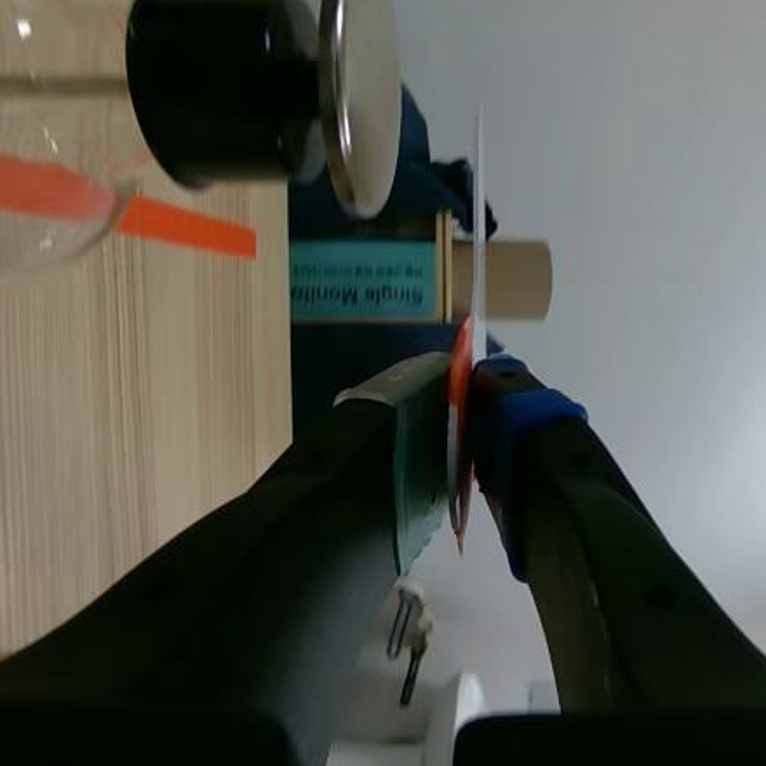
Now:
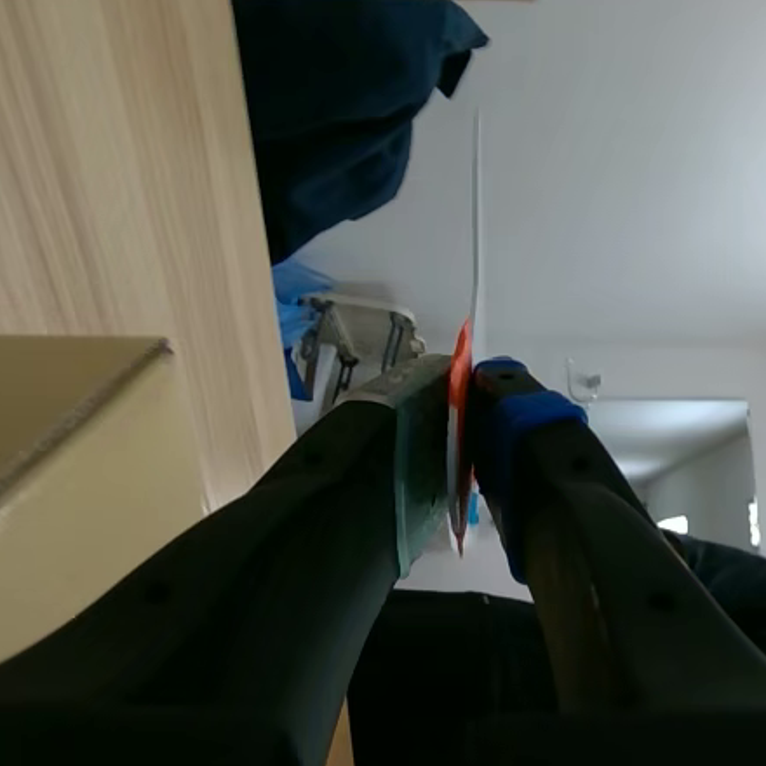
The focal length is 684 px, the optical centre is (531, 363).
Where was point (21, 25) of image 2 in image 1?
[136, 374]
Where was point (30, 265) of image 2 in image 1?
[99, 569]
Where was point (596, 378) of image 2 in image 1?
hidden
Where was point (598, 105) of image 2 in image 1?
[602, 390]
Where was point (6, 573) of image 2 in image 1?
out of view
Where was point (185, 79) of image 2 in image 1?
[246, 398]
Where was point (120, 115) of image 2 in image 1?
[192, 433]
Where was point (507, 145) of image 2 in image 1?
hidden
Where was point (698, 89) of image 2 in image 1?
[694, 376]
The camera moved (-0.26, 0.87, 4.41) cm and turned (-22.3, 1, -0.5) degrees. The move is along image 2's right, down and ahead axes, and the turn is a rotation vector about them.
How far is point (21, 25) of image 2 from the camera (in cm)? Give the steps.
Same point in image 1: (136, 374)
Lens distortion: too large to triangulate
Depth by eye ~ 24.8 cm
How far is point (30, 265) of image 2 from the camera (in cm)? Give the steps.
Same point in image 1: (99, 569)
Lens distortion: too large to triangulate
Depth by eye ~ 25.3 cm
